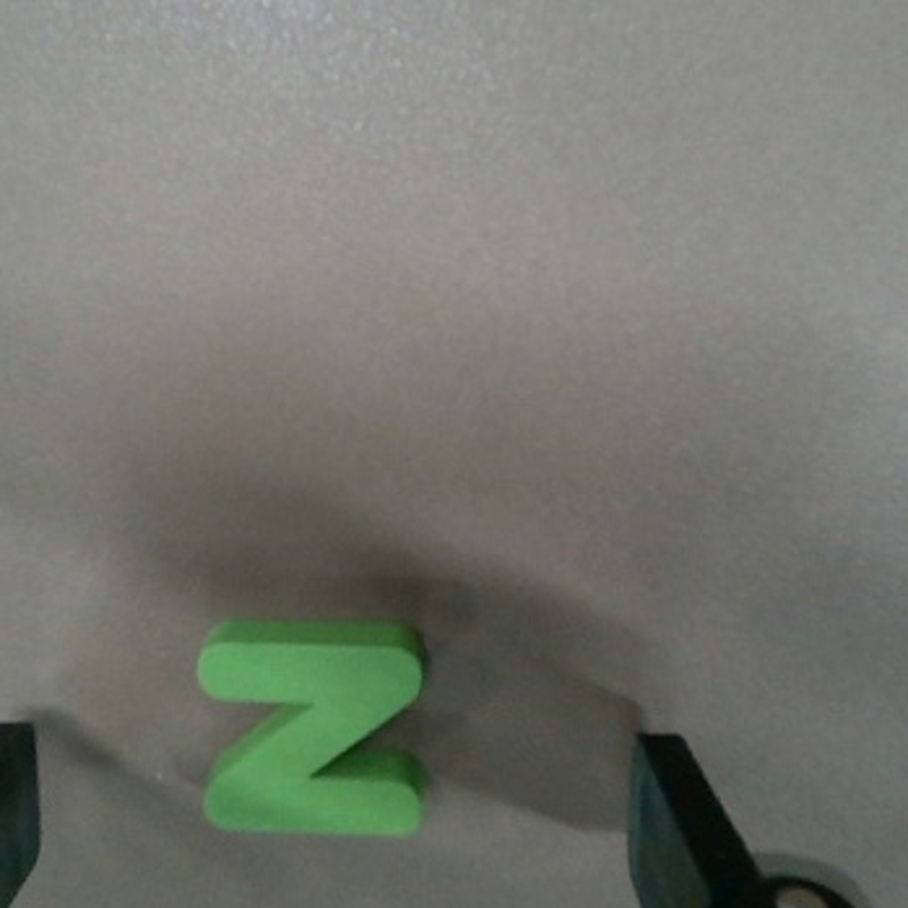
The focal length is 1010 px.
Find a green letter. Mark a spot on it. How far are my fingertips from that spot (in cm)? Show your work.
Where the fingertips would meet: at (335, 780), depth ≈ 16.4 cm
Green letter: at (300, 776), depth ≈ 14.4 cm
Forward = object depth - fingertip depth = 14.4 - 16.4 = -2.0 cm
Right of the fingertips ≈ -0.4 cm
Down from the fingertips ≈ -0.8 cm
Distance = sqrt(forward^2 + right^2 + down^2) = sqrt((-2.0)^2 + (-0.4)^2 + (-0.8)^2) = 2.2 cm
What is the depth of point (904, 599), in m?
0.144
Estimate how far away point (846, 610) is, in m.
0.144
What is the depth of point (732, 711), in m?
0.148
